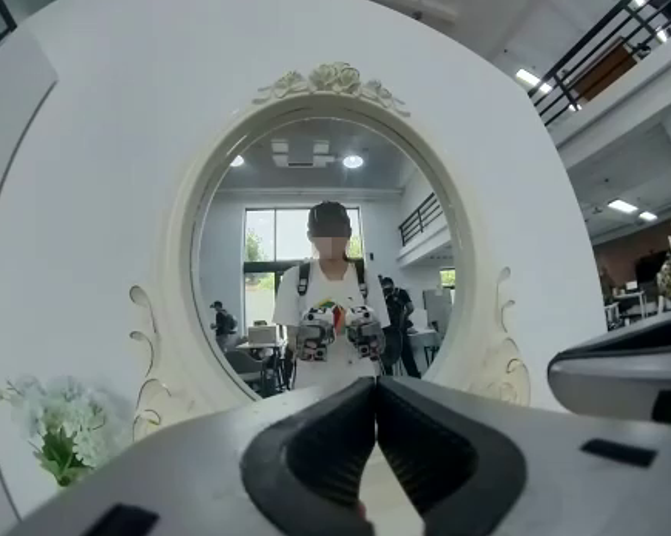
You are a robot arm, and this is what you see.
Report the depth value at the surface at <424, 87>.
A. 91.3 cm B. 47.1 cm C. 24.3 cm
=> B
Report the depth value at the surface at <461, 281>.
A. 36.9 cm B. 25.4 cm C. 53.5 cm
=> A
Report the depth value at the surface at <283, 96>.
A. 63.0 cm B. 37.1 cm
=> B
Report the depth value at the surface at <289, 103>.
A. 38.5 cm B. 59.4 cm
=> A
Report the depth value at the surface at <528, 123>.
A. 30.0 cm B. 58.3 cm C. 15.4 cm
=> B
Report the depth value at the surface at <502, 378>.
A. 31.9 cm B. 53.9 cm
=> A
